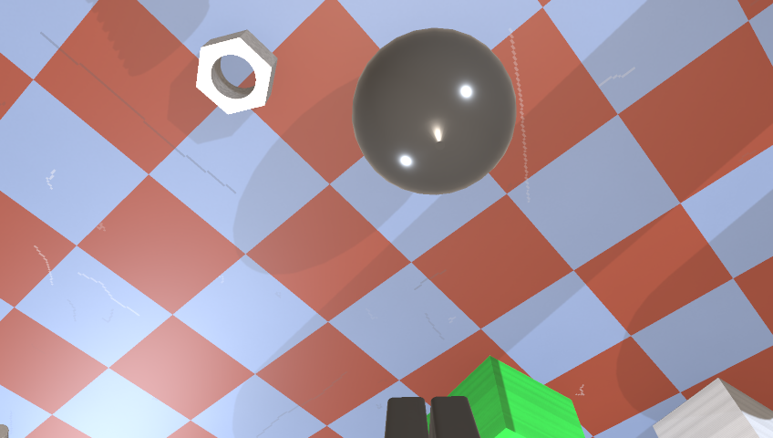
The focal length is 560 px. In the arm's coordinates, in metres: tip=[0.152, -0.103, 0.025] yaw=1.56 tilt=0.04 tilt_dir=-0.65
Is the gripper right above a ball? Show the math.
Ball: pixel (434, 111)
Spot straight below the gripper: (409, 206)
Offset right in the picture ≈ 0.002 m
Offset up in the picture ≈ 0.047 m
Picture right, in the arm's axes = (cos(yaw), sin(yaw)) = (cos(1.56), sin(1.56)) = (0.011, 1.000)
Picture up, in the arm's axes = (-sin(yaw), cos(yaw)) = (-1.000, 0.011)
Move = offset right × picture right + offset up × picture up = 0.002 × (0.011, 1.000) + 0.047 × (-1.000, 0.011) = (-0.047, 0.003) m
Goal = tip + move = (0.152, -0.103) + (-0.047, 0.003) = (0.105, -0.100) m
Length of the move = √((-0.047)² + 0.003²) = 0.047 m
Lined up (within 0.02 m)? 0.047 ≥ 0.02, so no
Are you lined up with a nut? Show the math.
Nut: pixel (221, 86)
Spot straight below the gripper: (409, 206)
Offset right in the picture ≈ -0.055 m
Offset up in the picture ≈ 0.042 m
Picture right, in the arm's axes = (cos(yaw), sin(yaw)) = (cos(1.56), sin(1.56)) = (0.011, 1.000)
Picture up, in the arm's axes = (-sin(yaw), cos(yaw)) = (-1.000, 0.011)
Move = offset right × picture right + offset up × picture up = -0.055 × (0.011, 1.000) + 0.042 × (-1.000, 0.011) = (-0.043, -0.055) m
Goal = tip + move = (0.152, -0.103) + (-0.043, -0.055) = (0.109, -0.158) m
Length of the move = √((-0.043)² + (-0.055)²) = 0.070 m
Lined up (within 0.02 m)? 0.070 ≥ 0.02, so no
